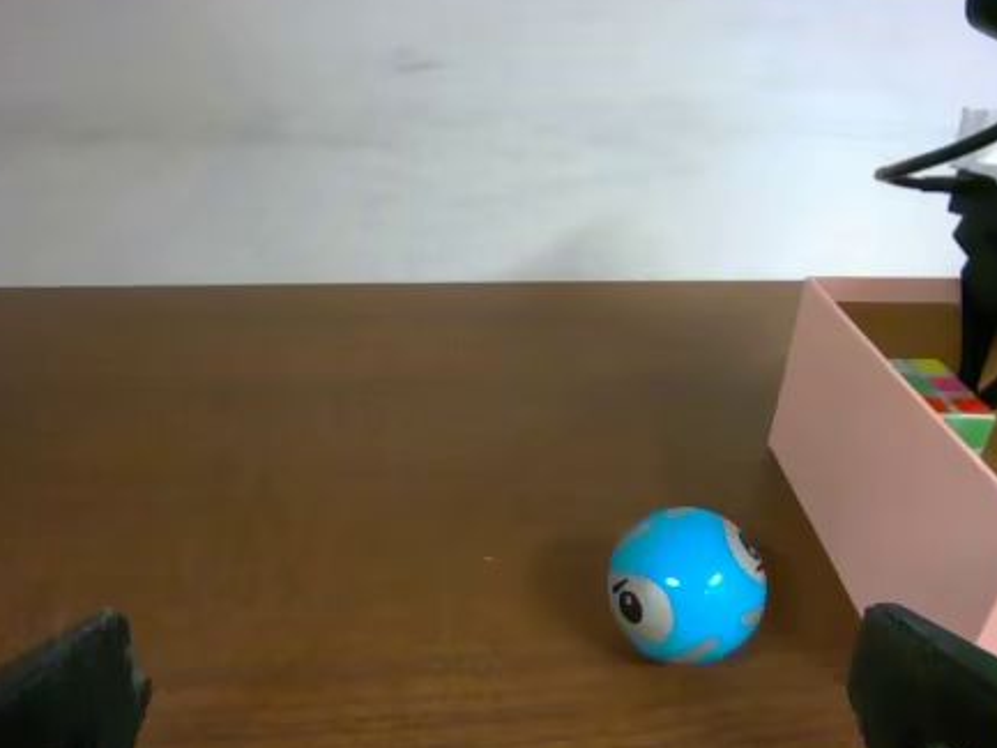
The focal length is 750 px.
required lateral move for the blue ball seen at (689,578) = right
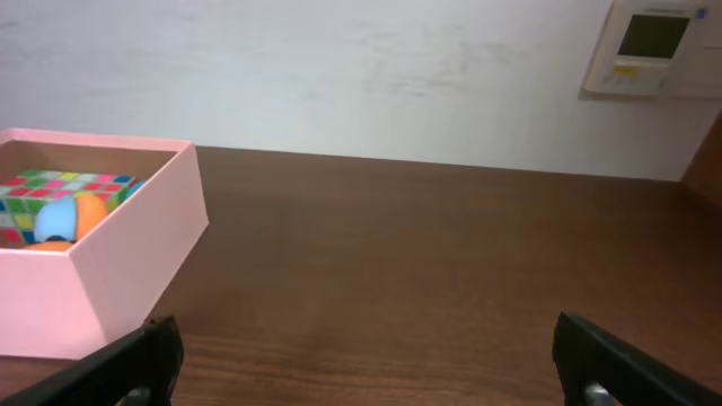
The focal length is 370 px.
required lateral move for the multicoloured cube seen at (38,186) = left
